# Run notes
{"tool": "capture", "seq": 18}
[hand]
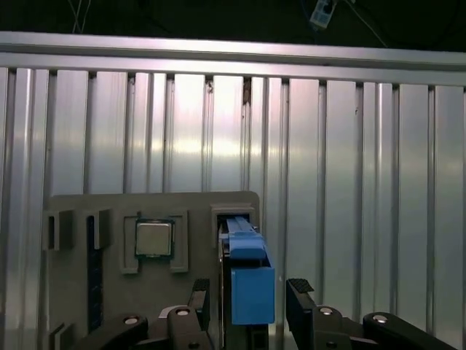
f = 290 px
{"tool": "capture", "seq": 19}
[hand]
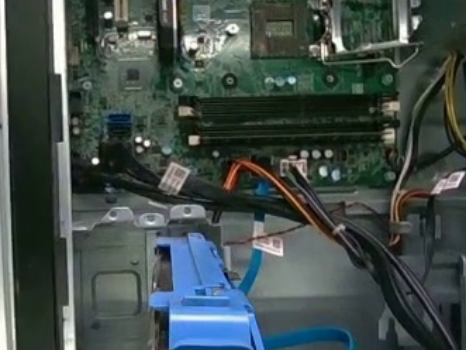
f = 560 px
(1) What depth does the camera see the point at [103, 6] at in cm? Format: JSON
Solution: {"result_cm": 40.7}
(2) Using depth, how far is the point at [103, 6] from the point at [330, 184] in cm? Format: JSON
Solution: {"result_cm": 21.2}
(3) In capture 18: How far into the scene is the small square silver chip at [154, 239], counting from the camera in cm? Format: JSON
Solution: {"result_cm": 27.1}
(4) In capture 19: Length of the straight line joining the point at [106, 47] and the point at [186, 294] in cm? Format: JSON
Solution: {"result_cm": 31.3}
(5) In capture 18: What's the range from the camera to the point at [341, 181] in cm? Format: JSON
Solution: {"result_cm": 30.3}
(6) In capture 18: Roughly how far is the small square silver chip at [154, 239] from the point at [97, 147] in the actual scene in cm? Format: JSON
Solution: {"result_cm": 11.2}
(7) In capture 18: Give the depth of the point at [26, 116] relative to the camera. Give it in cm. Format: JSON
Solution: {"result_cm": 29.1}
